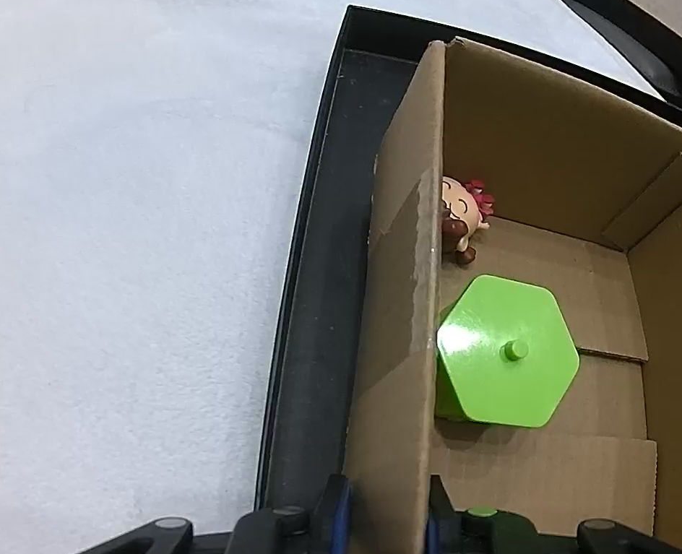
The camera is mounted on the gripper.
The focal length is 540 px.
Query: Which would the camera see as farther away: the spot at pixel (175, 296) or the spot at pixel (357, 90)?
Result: the spot at pixel (357, 90)
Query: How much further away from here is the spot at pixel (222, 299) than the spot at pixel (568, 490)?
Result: 3.6 centimeters
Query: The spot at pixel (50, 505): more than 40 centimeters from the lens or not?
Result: no
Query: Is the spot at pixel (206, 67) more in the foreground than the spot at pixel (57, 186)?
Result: no
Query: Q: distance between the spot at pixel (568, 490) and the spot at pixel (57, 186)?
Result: 29.7 centimeters
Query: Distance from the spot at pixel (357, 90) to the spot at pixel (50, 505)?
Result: 28.2 centimeters
